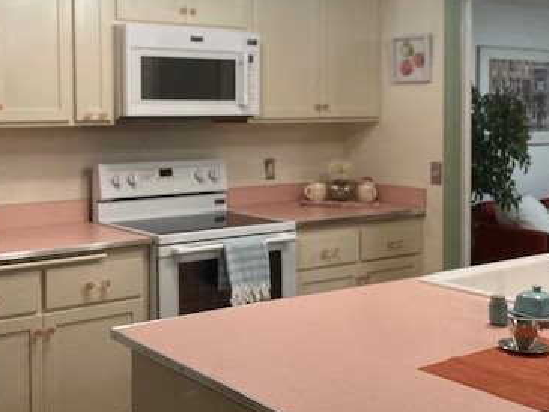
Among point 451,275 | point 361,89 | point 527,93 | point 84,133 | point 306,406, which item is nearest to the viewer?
point 306,406

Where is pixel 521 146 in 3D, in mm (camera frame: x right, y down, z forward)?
(1536, -377, 5144)

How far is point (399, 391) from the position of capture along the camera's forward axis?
5.05ft

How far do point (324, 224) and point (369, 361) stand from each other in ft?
6.93

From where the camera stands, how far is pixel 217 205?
4.02m

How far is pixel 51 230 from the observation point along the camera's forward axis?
3.35m

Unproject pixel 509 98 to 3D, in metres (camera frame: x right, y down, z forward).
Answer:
(1.48, -0.69, 5.19)

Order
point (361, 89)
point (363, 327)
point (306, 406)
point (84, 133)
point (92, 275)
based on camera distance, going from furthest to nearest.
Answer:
point (361, 89) > point (84, 133) > point (92, 275) > point (363, 327) > point (306, 406)

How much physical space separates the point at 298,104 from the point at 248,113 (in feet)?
1.34

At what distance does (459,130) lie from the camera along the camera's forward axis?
413 cm

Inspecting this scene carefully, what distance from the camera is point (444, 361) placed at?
1723 mm

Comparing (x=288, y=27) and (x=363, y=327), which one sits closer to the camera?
(x=363, y=327)

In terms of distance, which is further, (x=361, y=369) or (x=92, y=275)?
(x=92, y=275)

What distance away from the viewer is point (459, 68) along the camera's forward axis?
13.5 feet

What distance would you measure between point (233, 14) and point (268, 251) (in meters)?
1.15

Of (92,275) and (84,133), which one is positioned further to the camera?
(84,133)

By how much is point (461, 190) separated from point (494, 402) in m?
2.76

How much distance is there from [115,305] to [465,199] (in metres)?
1.97

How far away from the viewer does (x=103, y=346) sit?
3.12 meters

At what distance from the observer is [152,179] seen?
3.74m

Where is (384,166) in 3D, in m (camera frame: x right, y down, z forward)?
(0.61, -0.22, 4.50)

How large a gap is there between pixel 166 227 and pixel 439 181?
154cm

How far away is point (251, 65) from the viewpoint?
377 cm
